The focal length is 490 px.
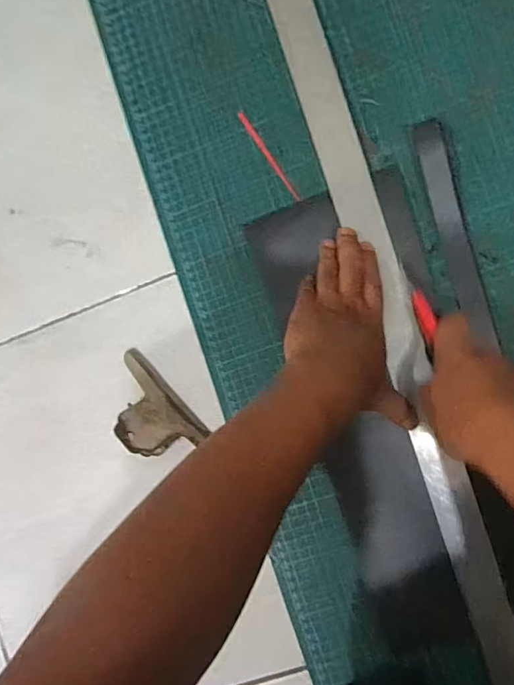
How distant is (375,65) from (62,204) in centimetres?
33.0

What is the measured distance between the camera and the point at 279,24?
0.47 metres

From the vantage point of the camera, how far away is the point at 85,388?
512 mm

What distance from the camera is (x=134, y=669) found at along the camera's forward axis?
21.9cm

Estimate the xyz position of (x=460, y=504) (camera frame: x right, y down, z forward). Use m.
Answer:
(0.182, 0.145, 0.407)

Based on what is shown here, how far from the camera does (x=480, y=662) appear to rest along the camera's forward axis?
392mm

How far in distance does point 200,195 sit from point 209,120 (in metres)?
0.07

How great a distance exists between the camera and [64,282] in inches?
21.48

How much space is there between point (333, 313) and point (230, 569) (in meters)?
0.20

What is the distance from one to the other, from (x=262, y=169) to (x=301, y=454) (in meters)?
0.29

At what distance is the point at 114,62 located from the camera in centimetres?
52.1

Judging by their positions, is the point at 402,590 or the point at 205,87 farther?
the point at 205,87

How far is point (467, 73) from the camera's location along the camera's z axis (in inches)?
16.92

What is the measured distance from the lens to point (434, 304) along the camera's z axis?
42.0 cm

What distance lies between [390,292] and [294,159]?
0.498 ft

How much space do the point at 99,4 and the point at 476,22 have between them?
356mm

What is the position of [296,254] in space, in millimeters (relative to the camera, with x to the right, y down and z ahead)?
(40, -79, 462)

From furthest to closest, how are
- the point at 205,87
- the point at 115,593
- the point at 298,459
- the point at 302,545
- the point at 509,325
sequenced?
the point at 205,87, the point at 302,545, the point at 509,325, the point at 298,459, the point at 115,593

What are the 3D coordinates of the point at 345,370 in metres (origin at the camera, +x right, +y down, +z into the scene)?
(0.063, 0.021, 0.334)

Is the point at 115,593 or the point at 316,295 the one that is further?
the point at 316,295

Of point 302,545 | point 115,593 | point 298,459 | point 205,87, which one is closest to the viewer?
point 115,593

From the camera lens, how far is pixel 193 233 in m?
0.49
